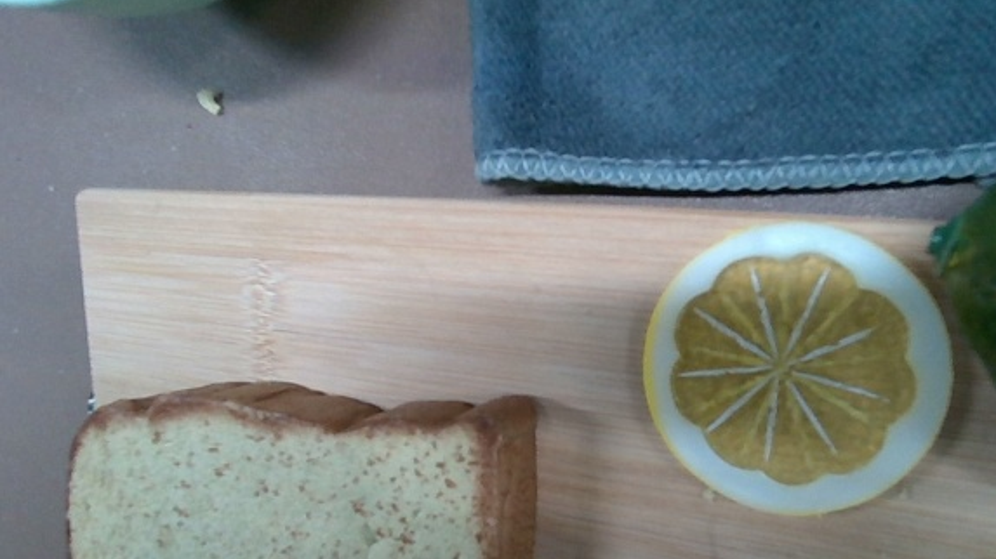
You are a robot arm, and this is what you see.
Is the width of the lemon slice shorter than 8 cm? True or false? True.
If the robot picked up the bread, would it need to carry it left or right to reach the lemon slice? Right.
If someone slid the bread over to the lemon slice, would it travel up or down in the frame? Up.
